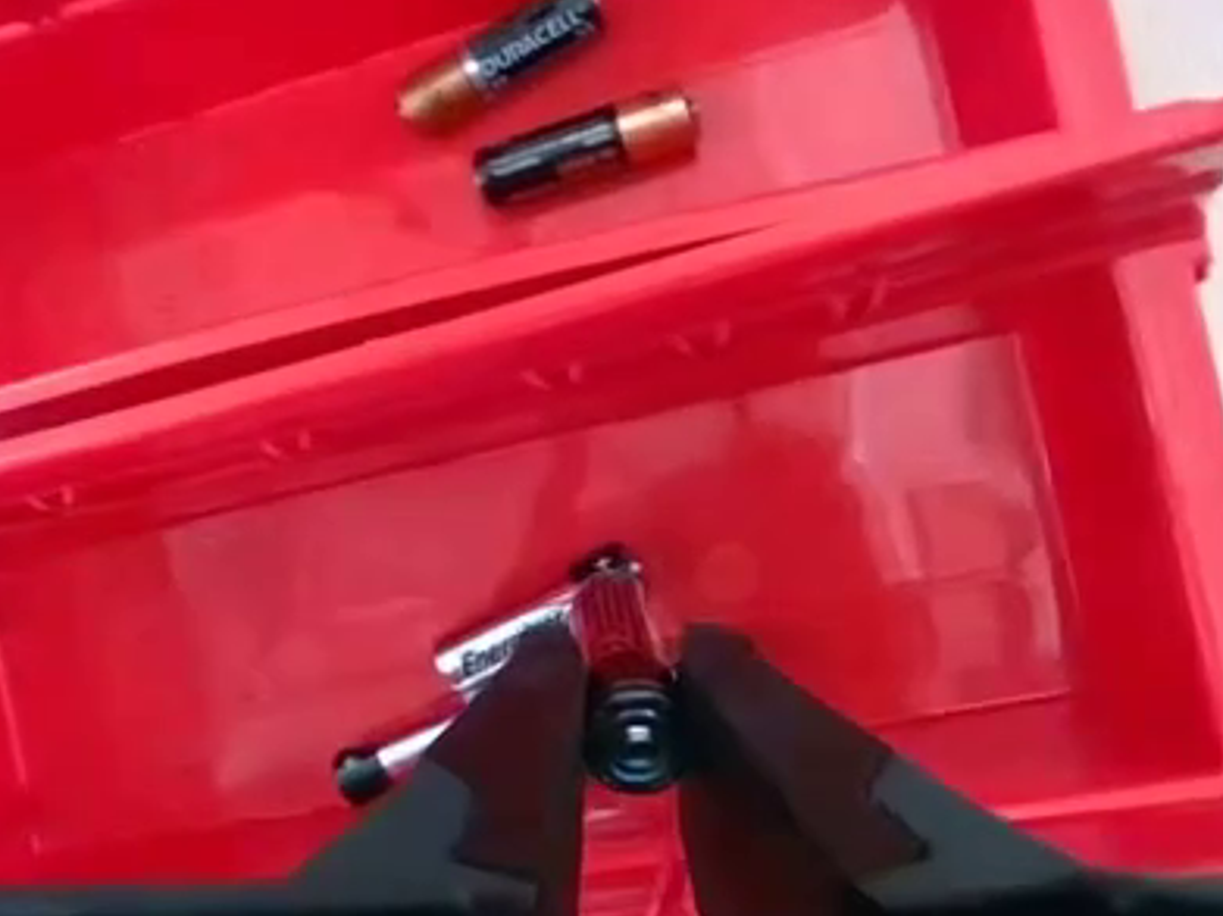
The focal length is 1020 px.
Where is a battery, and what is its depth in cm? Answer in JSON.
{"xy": [630, 135], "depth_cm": 22.0}
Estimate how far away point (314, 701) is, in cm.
25.0
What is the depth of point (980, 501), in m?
0.22
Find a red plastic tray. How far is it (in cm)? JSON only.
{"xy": [89, 407], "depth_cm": 15.2}
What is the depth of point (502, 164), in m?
0.23
